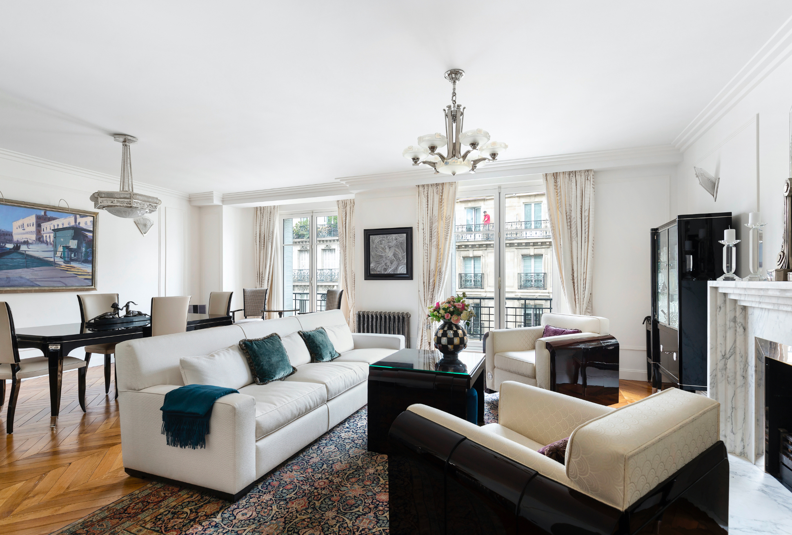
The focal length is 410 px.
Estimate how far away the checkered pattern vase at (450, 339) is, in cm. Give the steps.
Edges: (433, 337), (467, 337)
True span ≈ 26.4 cm
Apparent span = 467 − 433 = 34 px
Distance from the camera = focal length × true span ÷ apparent span = 410 × 26.4 ÷ 34 = 318.4 cm
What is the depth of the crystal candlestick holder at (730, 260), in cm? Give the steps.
Edges: (732, 234), (732, 281)
True span ≈ 33.3 cm
Apparent span = 281 − 234 = 47 px
Distance from the camera = focal length × true span ÷ apparent span = 410 × 33.3 ÷ 47 = 290.5 cm
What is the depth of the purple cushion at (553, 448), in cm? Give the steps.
Edges: (537, 450), (565, 450)
True span ≈ 8.9 cm
Apparent span = 565 − 537 = 28 px
Distance from the camera = focal length × true span ÷ apparent span = 410 × 8.9 ÷ 28 = 130.3 cm
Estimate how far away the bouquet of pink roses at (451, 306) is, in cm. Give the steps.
Edges: (432, 319), (469, 303)
True span ≈ 32.3 cm
Apparent span = √((469 − 432)² + (319 − 303)²) = 40 px
Distance from the camera = focal length × true span ÷ apparent span = 410 × 32.3 ÷ 40 = 331.1 cm
